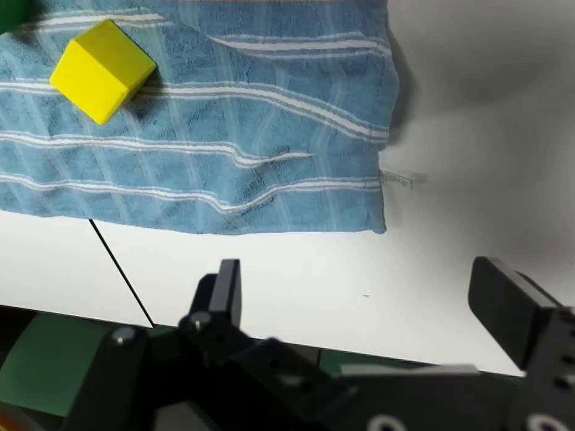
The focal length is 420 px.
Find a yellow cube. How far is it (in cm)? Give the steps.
Location: (103, 71)
Edge pixels: (70, 100), (129, 39)
Apparent size = √((129 - 70)² + (100 - 39)²) = 85 px
Real size ≈ 6.6 cm
Depth = focal length · real size / apparent size = 420 · 6.6 / 85 = 32.6 cm
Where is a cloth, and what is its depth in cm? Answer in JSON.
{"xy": [234, 153], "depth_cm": 37.1}
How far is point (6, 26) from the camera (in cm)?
32.3
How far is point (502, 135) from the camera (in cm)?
31.9
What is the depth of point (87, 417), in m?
0.081
